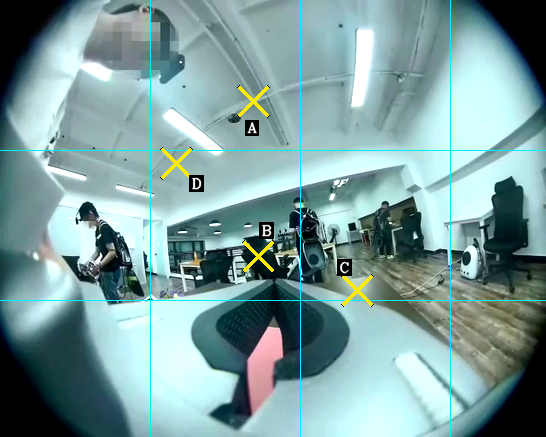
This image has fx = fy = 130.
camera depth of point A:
1.4m
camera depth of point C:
0.5m
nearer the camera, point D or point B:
point B
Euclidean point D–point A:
3.0m
